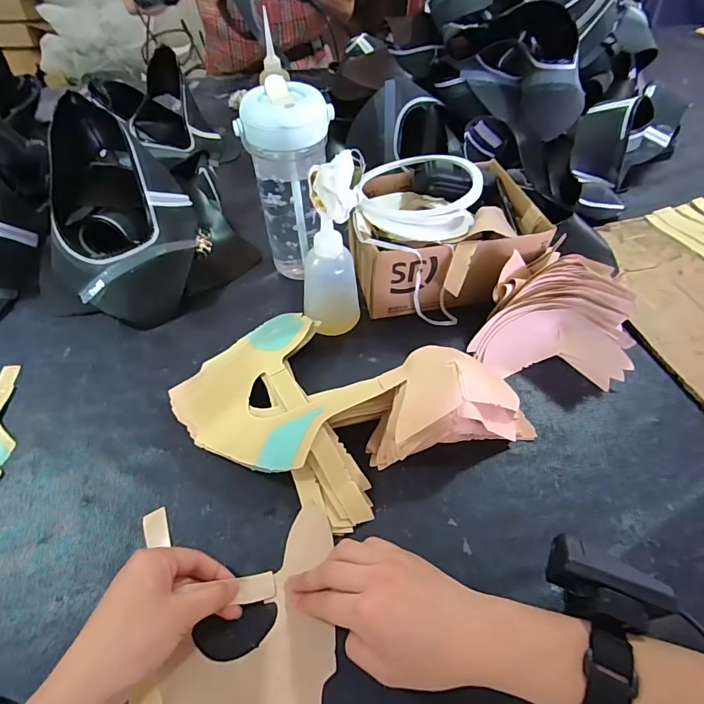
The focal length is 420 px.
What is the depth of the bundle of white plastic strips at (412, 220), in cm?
47.5
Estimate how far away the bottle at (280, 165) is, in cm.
49.0
